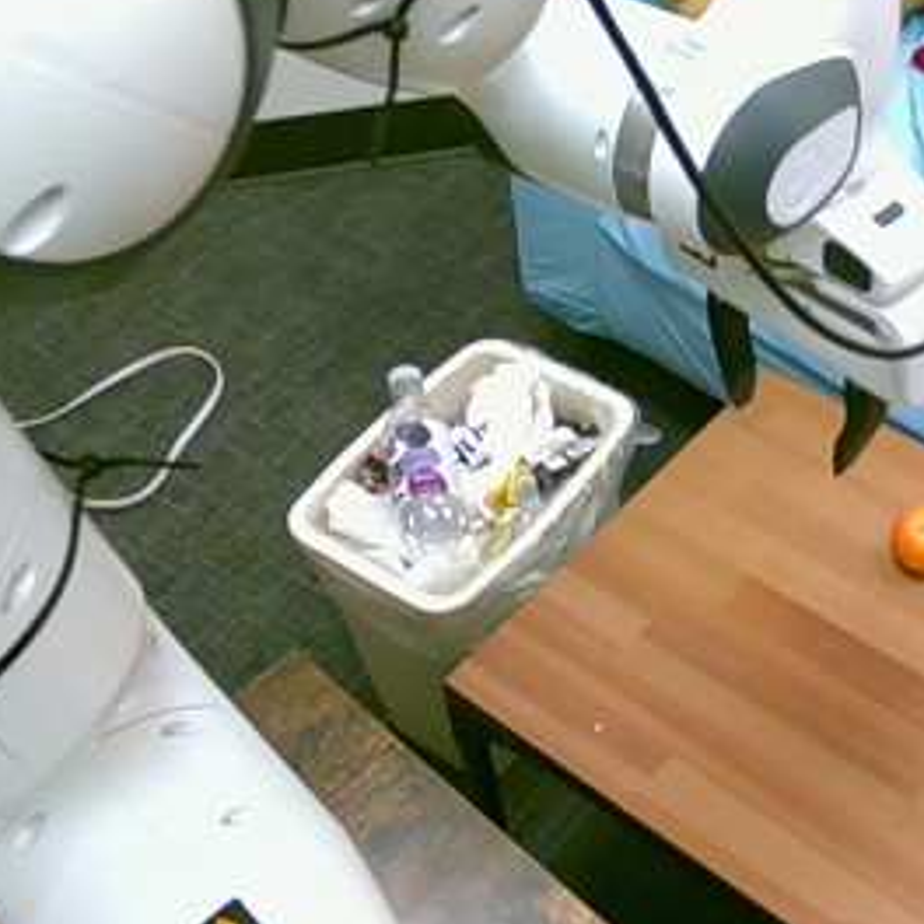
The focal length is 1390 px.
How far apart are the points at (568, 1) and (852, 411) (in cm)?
42.7
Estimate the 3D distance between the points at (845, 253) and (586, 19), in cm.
18.0
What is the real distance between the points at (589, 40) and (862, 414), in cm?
29.7
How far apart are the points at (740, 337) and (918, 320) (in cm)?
17.0
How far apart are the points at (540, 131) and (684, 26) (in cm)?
8.3
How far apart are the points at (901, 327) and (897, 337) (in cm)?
0.9
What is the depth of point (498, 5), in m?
0.426
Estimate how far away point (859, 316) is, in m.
0.766
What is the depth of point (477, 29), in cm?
43.3
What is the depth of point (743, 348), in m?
0.886
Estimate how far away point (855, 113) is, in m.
0.654
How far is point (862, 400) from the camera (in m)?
0.817
